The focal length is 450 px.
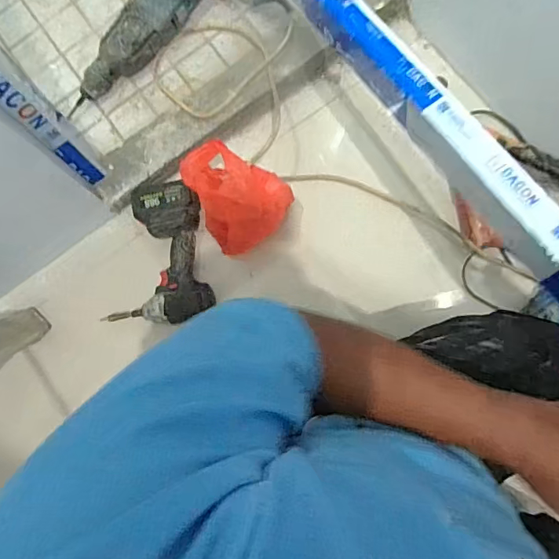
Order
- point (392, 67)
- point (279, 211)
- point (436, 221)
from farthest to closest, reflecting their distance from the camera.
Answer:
point (436, 221)
point (279, 211)
point (392, 67)

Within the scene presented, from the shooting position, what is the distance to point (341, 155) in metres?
0.864

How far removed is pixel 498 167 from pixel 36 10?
0.937m

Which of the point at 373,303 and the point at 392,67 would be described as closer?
the point at 392,67

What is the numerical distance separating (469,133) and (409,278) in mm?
362

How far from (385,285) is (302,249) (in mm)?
164

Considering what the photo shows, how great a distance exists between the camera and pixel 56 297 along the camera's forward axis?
2.693 feet

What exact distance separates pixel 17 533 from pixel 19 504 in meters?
0.012

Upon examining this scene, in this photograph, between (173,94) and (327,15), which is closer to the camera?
(327,15)

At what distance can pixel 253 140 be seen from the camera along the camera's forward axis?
0.874 metres

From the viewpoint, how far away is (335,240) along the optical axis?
0.845 m

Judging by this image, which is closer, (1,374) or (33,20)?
(1,374)

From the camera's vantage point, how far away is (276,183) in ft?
2.515

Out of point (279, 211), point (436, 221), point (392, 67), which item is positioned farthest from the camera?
point (436, 221)

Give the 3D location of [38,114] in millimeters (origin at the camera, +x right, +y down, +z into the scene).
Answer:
(-321, -220, 567)

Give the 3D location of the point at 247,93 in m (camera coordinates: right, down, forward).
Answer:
(-0.061, -0.343, 0.824)

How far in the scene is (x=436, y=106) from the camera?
51.6 cm

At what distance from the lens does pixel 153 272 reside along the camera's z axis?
852 mm

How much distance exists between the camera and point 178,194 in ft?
2.579

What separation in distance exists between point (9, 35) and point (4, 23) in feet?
0.122

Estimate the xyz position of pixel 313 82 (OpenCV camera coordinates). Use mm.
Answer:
(63, -387, 888)

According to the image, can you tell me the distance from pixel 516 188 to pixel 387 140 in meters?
0.434

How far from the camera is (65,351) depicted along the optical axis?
81.7 cm
